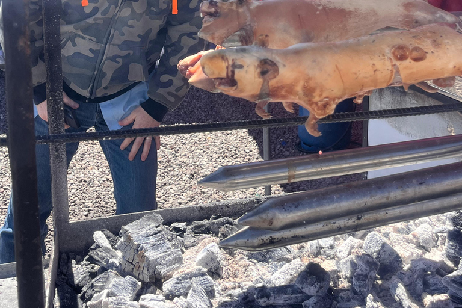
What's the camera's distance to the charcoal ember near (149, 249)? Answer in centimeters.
The camera is 162.3 centimeters from the charcoal ember near (149, 249).
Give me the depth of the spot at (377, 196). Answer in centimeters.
Roughly 124.9 centimeters.
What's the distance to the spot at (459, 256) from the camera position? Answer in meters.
Maybe 1.645 meters.
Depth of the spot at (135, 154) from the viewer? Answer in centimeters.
About 186.9 centimeters from the camera.
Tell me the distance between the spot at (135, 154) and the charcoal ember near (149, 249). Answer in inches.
Best guess: 13.9 inches.
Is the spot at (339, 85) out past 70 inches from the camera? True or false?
false
